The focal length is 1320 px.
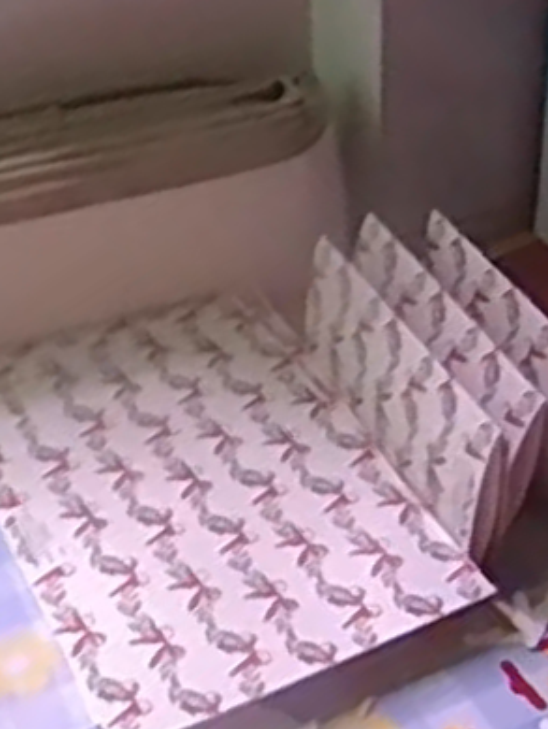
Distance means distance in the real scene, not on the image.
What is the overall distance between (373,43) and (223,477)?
267 millimetres

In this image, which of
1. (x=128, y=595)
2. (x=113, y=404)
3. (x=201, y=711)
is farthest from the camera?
(x=113, y=404)

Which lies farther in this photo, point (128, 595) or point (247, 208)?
point (247, 208)

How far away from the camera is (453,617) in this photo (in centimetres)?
56.0

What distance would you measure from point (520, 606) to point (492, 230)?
11.30 inches

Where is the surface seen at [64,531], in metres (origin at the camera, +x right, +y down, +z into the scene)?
(-0.094, 0.076, 0.600)

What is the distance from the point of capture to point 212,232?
2.447ft

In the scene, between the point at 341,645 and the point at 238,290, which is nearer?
the point at 341,645

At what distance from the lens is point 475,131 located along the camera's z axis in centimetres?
76.6

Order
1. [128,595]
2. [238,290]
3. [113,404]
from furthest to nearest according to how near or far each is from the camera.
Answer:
[238,290] → [113,404] → [128,595]

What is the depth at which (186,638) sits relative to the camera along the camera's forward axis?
549mm

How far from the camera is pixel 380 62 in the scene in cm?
74.1

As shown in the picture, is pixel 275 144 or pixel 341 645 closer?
pixel 341 645

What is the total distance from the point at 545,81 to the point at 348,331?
0.213 m

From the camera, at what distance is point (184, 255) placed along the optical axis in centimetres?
74.3

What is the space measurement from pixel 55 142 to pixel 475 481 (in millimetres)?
300

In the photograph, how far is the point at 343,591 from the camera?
565 millimetres

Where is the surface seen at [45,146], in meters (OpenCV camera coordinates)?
(-0.119, -0.113, 0.705)

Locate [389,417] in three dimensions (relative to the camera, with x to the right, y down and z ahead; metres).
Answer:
(0.056, 0.026, 0.627)

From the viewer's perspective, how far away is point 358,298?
636 millimetres

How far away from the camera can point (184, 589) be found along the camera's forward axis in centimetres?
57.1

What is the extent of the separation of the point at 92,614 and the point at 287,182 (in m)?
0.294
